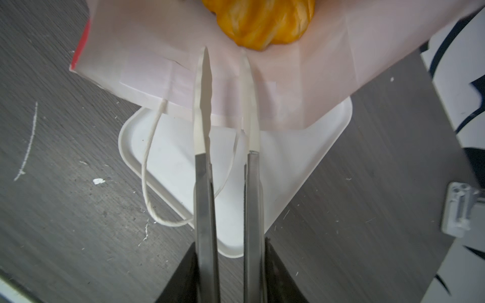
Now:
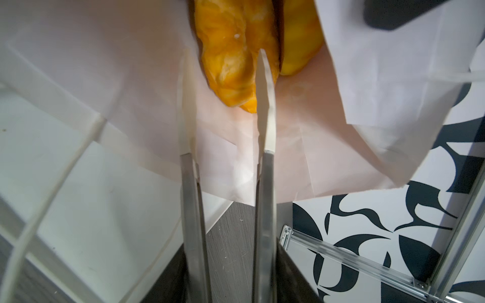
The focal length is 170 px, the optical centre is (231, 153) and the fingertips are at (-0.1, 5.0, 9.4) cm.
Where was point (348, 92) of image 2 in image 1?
out of view
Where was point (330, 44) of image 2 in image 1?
out of view
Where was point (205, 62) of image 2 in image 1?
[221, 26]
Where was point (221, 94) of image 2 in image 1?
[245, 43]
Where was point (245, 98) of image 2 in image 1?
[268, 32]
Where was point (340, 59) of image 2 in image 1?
out of view
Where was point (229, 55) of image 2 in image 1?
[232, 6]
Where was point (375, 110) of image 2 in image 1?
out of view
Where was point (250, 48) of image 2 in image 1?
out of view
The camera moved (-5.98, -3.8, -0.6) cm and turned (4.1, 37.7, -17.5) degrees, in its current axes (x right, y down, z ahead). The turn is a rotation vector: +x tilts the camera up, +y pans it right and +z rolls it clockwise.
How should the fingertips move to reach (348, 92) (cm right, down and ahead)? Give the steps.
Same point in image 1: out of view, so can't triangulate
Depth by eye ~ 9.7 cm
Right of the camera ~ 6.8 cm
Down from the camera ~ -3.3 cm
Offset = (right, down, depth) - fingertips = (6.8, -3.3, 9.7) - (-0.1, 5.0, 9.4) = (6.9, -8.3, 0.3) cm
Between the fingers? no
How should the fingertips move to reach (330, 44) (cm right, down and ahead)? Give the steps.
Same point in image 1: out of view, so can't triangulate
Depth by eye ~ 7.9 cm
Right of the camera ~ 4.6 cm
Down from the camera ~ -4.8 cm
Offset = (right, down, depth) - fingertips = (4.6, -4.8, 7.9) - (-0.1, 5.0, 9.4) = (4.7, -9.8, -1.5) cm
Between the fingers? no
